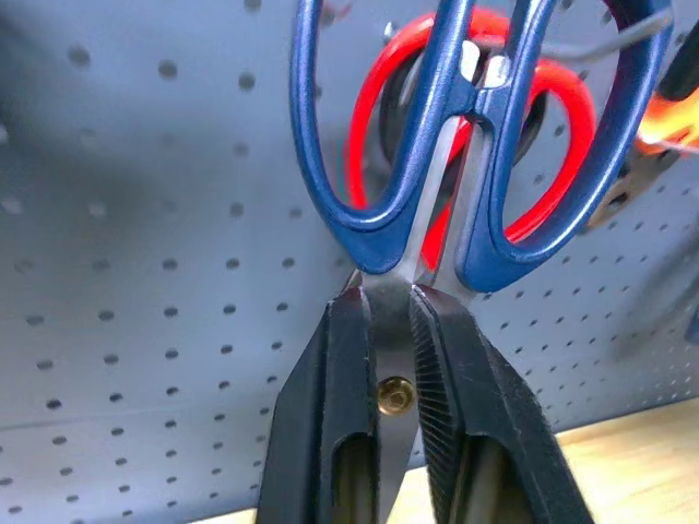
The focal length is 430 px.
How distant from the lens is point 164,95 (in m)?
0.154

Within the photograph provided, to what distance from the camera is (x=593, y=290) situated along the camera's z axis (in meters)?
0.301

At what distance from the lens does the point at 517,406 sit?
0.213 ft

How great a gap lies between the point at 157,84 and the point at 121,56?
0.014 meters

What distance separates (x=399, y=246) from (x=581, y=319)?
0.910 feet

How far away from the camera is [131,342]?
208mm

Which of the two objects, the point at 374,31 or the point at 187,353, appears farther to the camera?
the point at 187,353

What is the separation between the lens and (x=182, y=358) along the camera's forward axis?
223 mm

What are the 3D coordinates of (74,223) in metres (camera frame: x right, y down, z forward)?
(-0.108, -0.016, 0.167)

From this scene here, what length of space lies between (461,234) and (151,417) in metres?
0.220

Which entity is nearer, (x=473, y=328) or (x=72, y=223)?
(x=473, y=328)

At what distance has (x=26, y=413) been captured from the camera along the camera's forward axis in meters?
0.213

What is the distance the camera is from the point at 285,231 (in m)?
0.197

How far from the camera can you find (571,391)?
369 millimetres

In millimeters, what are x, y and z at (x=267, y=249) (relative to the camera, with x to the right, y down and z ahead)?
(-38, -7, 200)

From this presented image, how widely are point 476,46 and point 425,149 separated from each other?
0.024 meters

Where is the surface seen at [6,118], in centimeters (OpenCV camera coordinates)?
(-11.6, -4.9, 14.3)

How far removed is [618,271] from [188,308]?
0.927 ft

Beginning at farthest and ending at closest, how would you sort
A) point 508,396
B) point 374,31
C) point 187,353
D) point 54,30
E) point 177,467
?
point 177,467
point 187,353
point 374,31
point 54,30
point 508,396

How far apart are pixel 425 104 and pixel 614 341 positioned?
343 millimetres

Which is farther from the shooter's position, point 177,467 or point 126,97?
point 177,467

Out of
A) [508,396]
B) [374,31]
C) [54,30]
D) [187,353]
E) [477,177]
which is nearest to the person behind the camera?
[508,396]

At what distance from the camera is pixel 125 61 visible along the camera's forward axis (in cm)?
14.5
